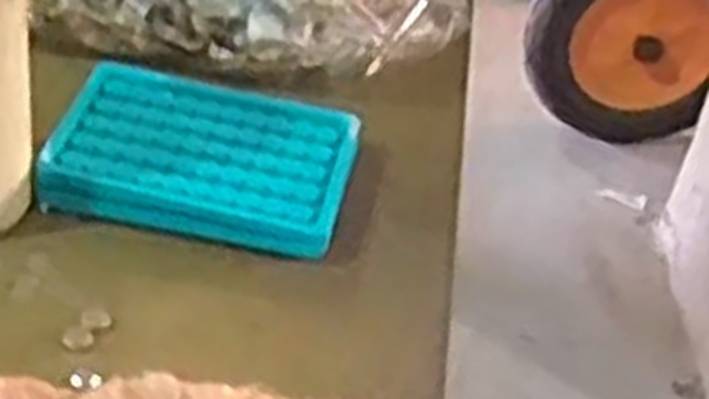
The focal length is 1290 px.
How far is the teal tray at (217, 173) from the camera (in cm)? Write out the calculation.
Opposite edges: (49, 138), (346, 196)
Real span ≈ 13.9 cm
Span in pixels = √((346 − 49)² + (196 − 138)²) = 303 px
Distance = focal length × real span ÷ span in pixels = 1290 × 13.9 ÷ 303 = 59.2 cm
